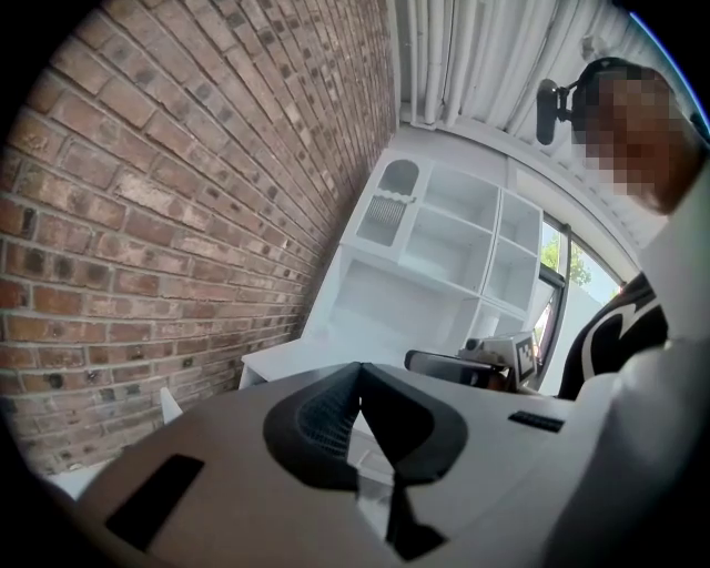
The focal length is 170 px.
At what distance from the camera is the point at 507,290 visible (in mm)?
823

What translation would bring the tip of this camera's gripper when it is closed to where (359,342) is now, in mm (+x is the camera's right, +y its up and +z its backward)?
(10, -306, -880)

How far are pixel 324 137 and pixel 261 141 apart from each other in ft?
1.03

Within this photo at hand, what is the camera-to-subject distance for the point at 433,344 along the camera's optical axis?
0.92m

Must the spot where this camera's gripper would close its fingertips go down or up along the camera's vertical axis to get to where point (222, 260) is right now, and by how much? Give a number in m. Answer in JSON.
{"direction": "up", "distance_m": 0.119}

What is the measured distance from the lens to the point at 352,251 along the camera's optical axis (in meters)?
0.86

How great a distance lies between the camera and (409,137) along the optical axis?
1.20 m

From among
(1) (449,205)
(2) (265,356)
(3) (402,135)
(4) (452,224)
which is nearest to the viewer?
(2) (265,356)

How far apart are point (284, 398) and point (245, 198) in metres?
0.52

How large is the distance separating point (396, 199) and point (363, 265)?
441 millimetres

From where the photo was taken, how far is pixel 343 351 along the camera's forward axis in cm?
89.0

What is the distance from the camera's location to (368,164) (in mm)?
1026

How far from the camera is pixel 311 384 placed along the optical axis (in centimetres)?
7.3

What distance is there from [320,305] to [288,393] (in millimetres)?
794

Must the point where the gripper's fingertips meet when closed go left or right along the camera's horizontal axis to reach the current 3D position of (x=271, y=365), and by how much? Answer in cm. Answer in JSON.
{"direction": "left", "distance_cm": 28.0}

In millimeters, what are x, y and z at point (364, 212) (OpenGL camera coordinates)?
(37, 353, -796)

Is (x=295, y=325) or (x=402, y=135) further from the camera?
(x=402, y=135)

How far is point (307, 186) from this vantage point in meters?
0.61

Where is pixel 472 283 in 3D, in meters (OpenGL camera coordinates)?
(0.583, 0.000, -0.755)

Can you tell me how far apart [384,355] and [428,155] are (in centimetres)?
157.8

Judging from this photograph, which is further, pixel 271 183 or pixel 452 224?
pixel 452 224

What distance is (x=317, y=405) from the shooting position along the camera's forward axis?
0.06m

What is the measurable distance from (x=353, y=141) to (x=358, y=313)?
98.1cm

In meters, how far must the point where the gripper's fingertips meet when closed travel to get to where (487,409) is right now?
0.08

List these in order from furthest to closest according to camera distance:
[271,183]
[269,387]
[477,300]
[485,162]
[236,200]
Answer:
[485,162]
[477,300]
[271,183]
[236,200]
[269,387]

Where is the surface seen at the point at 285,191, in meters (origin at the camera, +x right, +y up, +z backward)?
(-0.248, 0.321, -0.517)

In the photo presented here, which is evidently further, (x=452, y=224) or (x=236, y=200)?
(x=452, y=224)
